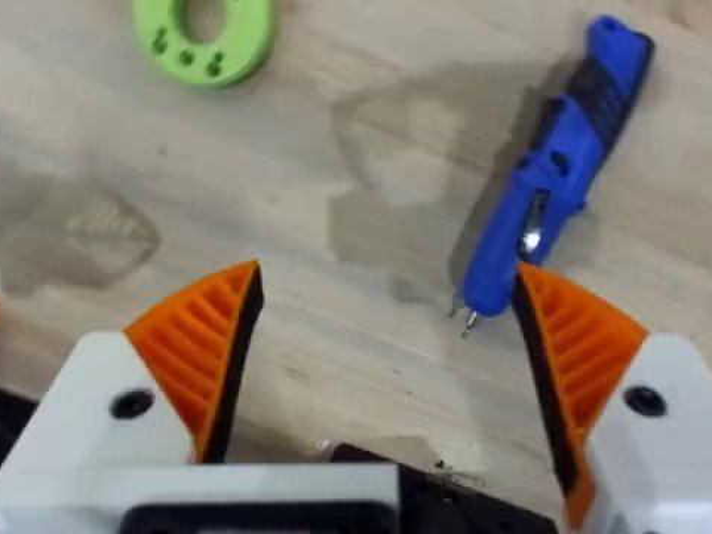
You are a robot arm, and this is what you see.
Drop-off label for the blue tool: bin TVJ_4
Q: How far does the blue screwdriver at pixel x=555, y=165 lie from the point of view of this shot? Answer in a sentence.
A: The camera sees the blue screwdriver at pixel x=555, y=165 at a depth of 33.3 centimetres.
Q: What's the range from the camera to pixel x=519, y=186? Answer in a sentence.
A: The range from the camera to pixel x=519, y=186 is 34.1 centimetres.
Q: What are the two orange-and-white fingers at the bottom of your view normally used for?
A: Gripping and holding objects
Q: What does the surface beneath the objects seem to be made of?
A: It seems to be made of light-coloured wood.
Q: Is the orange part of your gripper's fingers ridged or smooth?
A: Ridged
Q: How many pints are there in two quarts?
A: Four pints
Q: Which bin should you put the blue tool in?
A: The blue tool should go in bin TVJ_4.
